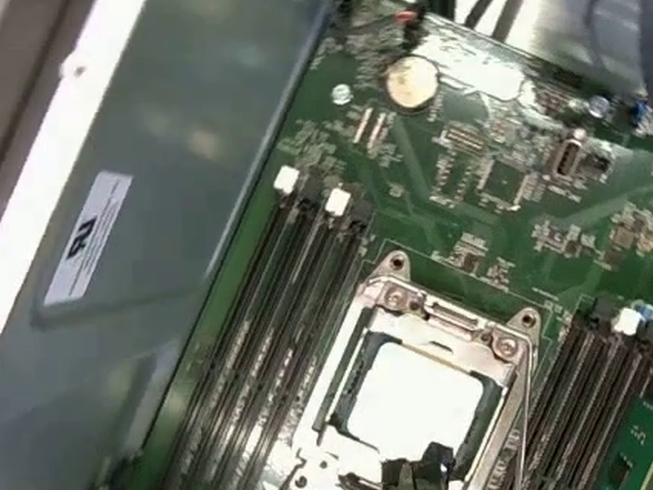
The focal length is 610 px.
**Question:** Distance of the cpu at (417,404) from the lens?
a: 15.0 centimetres
b: 23.0 centimetres
**Answer:** b: 23.0 centimetres

**Question:** I'd like the distance from the camera to the spot at (513,387).
a: 45.1 centimetres
b: 23.1 centimetres
**Answer:** b: 23.1 centimetres

**Question:** The spot at (134,92) is how far from the spot at (240,174)?
a: 20.5 centimetres
b: 2.5 centimetres
c: 5.0 centimetres
d: 10.1 centimetres
**Answer:** d: 10.1 centimetres

**Question:** Compute the depth of the spot at (134,92) in camera coordinates.
a: 36.4 centimetres
b: 7.5 centimetres
c: 21.5 centimetres
d: 12.7 centimetres
**Answer:** d: 12.7 centimetres

**Question:** Tell me the distance from the viewpoint to the spot at (240,174).
a: 22.8 centimetres
b: 47.5 centimetres
**Answer:** a: 22.8 centimetres

